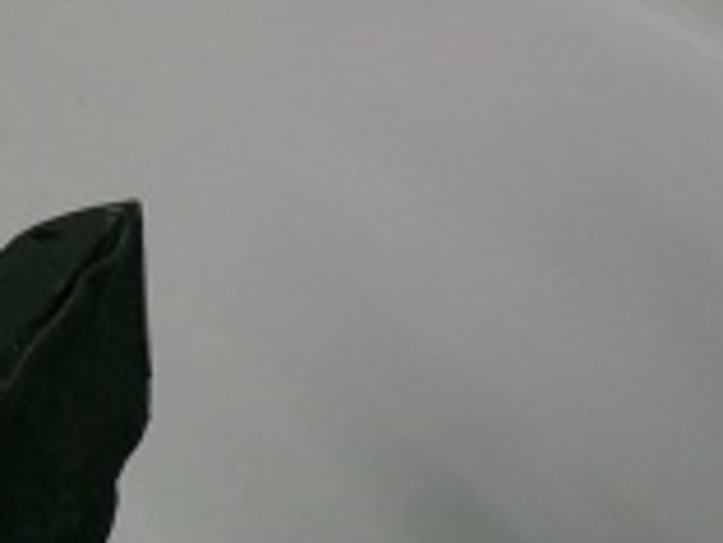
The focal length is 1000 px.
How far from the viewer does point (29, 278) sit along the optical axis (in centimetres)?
8.3

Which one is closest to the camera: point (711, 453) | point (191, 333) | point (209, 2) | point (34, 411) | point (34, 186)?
point (34, 411)

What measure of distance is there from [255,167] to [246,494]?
0.247 ft

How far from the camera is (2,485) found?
70mm

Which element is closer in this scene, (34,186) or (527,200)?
(527,200)

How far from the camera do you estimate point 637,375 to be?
0.569 feet

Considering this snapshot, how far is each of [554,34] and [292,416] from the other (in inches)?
4.18

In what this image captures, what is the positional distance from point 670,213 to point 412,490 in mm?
72

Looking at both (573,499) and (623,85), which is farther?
(623,85)

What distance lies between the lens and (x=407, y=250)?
0.655ft

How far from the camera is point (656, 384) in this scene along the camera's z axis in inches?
6.76

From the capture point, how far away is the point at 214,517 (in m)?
0.18

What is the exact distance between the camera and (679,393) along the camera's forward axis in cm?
17.0

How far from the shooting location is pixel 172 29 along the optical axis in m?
0.26

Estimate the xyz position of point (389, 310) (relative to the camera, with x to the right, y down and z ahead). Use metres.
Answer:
(0.005, 0.007, 0.193)

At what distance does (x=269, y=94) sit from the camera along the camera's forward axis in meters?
0.23

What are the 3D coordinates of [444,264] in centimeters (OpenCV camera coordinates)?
(1.6, -0.2, 19.6)

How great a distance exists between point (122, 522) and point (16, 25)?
0.504ft

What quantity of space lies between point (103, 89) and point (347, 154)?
0.234 ft

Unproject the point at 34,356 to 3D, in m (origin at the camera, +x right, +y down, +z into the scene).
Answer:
(-0.024, 0.006, 0.074)

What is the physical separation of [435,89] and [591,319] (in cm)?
6.9

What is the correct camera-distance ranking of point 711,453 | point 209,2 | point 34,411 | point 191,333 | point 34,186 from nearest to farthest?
point 34,411
point 711,453
point 191,333
point 34,186
point 209,2

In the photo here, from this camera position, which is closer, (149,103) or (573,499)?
(573,499)
